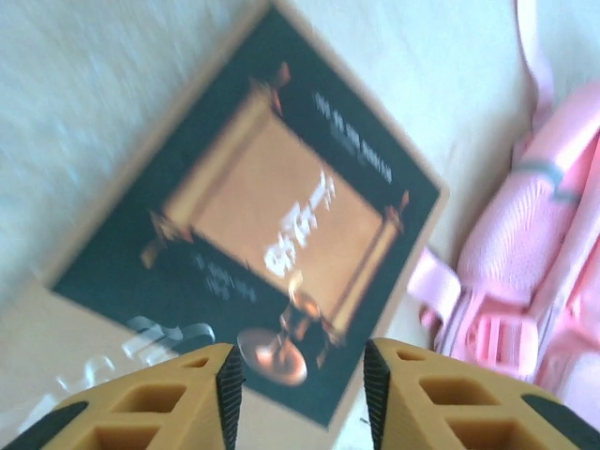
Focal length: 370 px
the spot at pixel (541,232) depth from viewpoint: 226 millimeters
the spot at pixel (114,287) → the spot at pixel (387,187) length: 133 millimeters
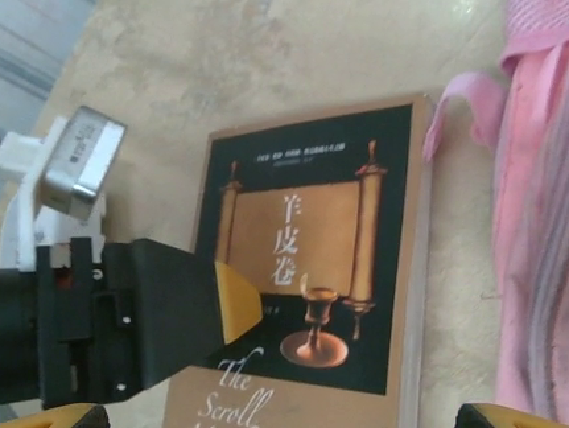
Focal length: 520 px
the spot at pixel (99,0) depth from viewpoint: 506 millimeters
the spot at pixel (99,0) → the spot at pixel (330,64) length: 301 millimeters
